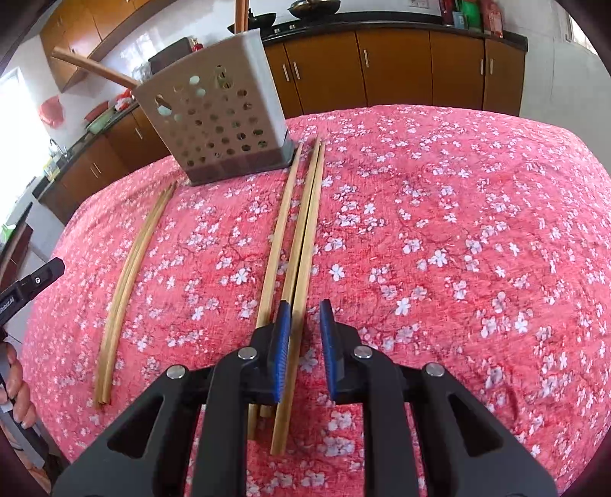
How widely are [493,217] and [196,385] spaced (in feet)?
0.69

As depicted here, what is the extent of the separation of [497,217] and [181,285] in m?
0.25

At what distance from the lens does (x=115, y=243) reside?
9.21 inches

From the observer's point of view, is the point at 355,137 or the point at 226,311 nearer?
the point at 226,311

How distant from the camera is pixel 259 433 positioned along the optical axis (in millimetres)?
96

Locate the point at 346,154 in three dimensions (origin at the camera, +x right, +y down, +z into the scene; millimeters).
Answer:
(41, -94, 221)

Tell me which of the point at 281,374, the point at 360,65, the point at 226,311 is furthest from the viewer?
the point at 360,65

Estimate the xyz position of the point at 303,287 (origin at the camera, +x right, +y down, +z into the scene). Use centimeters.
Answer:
(-0.1, 2.4, 14.2)

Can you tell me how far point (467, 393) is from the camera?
0.168ft

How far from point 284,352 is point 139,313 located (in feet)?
0.49

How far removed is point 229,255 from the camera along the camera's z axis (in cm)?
17.3

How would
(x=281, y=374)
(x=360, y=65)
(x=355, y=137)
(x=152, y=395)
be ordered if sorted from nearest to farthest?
(x=152, y=395)
(x=281, y=374)
(x=355, y=137)
(x=360, y=65)

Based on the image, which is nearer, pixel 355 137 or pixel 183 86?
pixel 183 86

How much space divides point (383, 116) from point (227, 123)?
7.84 inches

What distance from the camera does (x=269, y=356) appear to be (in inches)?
3.13

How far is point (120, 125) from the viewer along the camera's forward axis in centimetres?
117.1

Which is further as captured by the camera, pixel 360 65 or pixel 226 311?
pixel 360 65

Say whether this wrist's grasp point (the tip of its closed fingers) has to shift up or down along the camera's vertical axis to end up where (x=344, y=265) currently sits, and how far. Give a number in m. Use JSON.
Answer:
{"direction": "up", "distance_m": 0.026}

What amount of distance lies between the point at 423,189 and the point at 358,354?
14.9 centimetres

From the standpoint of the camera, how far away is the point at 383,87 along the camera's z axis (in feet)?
3.45

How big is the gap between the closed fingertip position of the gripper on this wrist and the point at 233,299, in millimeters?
53

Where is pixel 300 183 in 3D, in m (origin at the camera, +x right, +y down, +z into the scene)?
(-0.004, -0.058, 0.206)

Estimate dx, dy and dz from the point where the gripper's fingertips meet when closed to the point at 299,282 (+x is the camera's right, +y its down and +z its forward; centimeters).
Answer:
(-0.5, -1.6, 1.5)

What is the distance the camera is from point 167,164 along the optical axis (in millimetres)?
329

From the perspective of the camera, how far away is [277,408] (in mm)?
103

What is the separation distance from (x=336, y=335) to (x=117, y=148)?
7.078 ft

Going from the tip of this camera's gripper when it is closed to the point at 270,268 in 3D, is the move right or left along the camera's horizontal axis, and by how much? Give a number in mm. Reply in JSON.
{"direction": "left", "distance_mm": 24}
